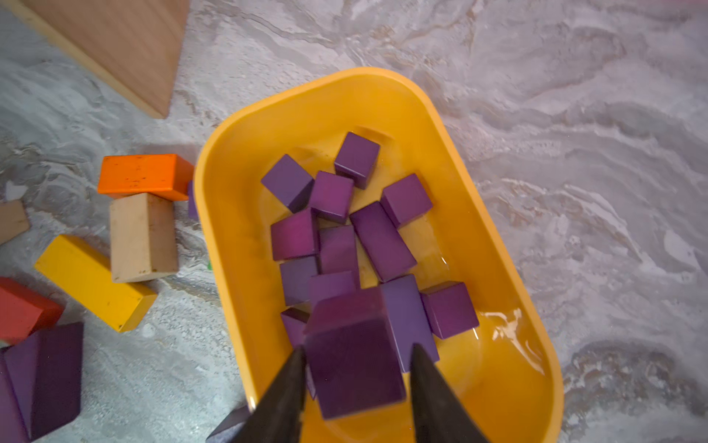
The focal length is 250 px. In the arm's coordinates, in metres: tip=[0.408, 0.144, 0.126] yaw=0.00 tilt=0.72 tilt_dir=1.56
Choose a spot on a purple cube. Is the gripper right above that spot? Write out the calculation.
Purple cube: pixel (392, 259)
Where the gripper would land: (355, 359)
Error right in the picture ≈ 0.029 m
Error up in the picture ≈ 0.044 m
Picture right, in the arm's axes = (cos(yaw), sin(yaw)) = (cos(0.00), sin(0.00)) = (1.000, 0.000)
Picture up, in the arm's axes = (-sin(yaw), cos(yaw)) = (0.000, 1.000)
Move = error right * picture right + error up * picture up = 0.029 * (1.000, 0.000) + 0.044 * (0.000, 1.000) = (0.029, 0.044) m
Goal = tip + move = (0.408, 0.144) + (0.029, 0.044) = (0.437, 0.188) m
Distance to move = sqrt(0.029^2 + 0.044^2) = 0.053 m
Lined up (within 0.02 m)? 0.053 >= 0.02, so no
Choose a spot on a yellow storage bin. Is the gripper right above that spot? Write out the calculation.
Yellow storage bin: pixel (497, 363)
Where the gripper would land: (355, 359)
Error right in the picture ≈ 0.103 m
Error up in the picture ≈ -0.024 m
Picture right, in the arm's axes = (cos(yaw), sin(yaw)) = (cos(0.00), sin(0.00)) = (1.000, 0.000)
Picture up, in the arm's axes = (-sin(yaw), cos(yaw)) = (0.000, 1.000)
Move = error right * picture right + error up * picture up = 0.103 * (1.000, 0.000) + (-0.024) * (0.000, 1.000) = (0.103, -0.024) m
Goal = tip + move = (0.408, 0.144) + (0.103, -0.024) = (0.511, 0.120) m
Distance to move = sqrt(0.103^2 + (-0.024)^2) = 0.106 m
Lined up (within 0.02 m)? 0.106 >= 0.02, so no
